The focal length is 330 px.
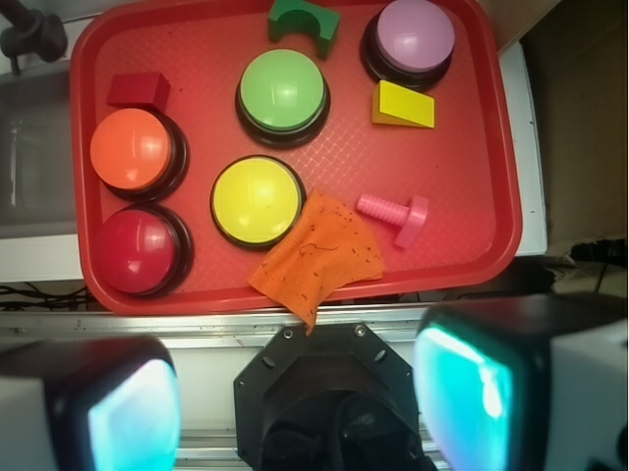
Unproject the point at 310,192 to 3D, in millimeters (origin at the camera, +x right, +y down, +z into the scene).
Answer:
(11, -46, 312)

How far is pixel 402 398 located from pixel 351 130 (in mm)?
249

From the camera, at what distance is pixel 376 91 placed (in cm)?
30.9

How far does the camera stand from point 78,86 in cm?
30.4

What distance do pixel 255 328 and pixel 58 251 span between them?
0.698ft

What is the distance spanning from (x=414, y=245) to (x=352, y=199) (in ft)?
0.244

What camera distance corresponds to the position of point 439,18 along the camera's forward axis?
0.947 feet

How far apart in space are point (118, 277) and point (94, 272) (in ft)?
0.140

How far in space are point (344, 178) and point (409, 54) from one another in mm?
128

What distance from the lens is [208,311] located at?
0.972 feet

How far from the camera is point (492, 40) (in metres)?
0.309

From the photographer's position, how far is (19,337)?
30.0 centimetres

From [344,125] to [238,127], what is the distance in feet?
0.343

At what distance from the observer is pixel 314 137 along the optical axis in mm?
316

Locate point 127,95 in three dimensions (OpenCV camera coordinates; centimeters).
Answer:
(-16.3, -13.7, 29.7)

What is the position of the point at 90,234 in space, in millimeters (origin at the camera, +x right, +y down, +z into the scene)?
(-197, -6, 299)

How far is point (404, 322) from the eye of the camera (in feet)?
0.949

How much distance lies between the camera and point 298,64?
283 mm
